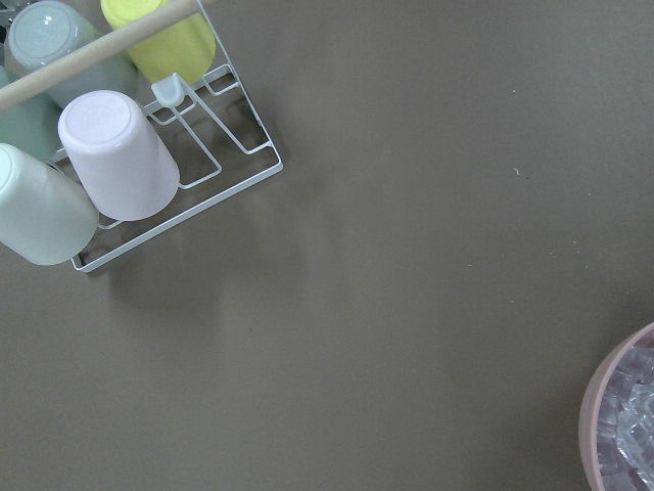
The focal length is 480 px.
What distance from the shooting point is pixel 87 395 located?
1.459 ft

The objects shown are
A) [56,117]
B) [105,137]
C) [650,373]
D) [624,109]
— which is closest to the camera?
[105,137]

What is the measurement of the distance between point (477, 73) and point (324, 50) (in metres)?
0.162

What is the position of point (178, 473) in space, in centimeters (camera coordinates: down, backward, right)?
(20.0, -42.2, -13.3)

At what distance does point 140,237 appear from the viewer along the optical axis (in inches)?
18.44

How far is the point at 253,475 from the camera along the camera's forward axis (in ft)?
1.365

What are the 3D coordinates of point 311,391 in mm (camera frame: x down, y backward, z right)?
(129, -428, -15)

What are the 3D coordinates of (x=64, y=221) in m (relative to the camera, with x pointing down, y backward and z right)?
(-0.021, -0.365, -0.202)

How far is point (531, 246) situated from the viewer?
0.442m

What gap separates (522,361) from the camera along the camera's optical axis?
419mm

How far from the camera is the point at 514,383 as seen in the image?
415mm

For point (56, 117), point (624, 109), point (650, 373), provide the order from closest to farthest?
point (650, 373), point (56, 117), point (624, 109)

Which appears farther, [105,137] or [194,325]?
[194,325]

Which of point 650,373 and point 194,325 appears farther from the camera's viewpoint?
point 194,325

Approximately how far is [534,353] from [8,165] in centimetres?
43.9

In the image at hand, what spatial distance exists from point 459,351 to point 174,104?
0.310 meters

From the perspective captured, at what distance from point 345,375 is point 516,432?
15.3 centimetres

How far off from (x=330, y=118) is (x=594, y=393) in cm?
33.7

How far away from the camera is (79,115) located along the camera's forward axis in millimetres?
326

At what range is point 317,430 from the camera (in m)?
0.420

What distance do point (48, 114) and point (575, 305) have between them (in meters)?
0.488

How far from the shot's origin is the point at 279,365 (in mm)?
436

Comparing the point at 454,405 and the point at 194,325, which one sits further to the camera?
the point at 194,325
